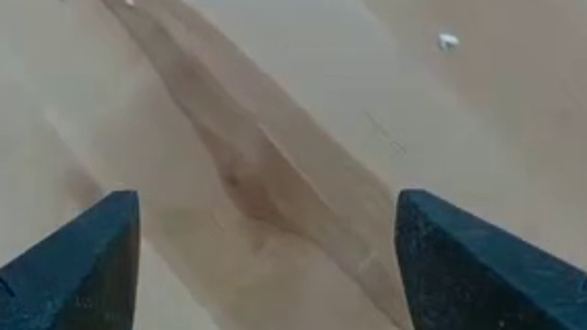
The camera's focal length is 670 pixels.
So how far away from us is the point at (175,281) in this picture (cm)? Around 18.7 centimetres.
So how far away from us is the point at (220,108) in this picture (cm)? Around 18.7 centimetres.
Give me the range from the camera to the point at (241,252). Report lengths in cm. Around 18.6 centimetres.
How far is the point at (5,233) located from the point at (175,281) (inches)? Around 2.0 inches.
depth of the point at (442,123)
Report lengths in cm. Around 18.5 centimetres.
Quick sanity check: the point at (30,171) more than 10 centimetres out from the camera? Yep.
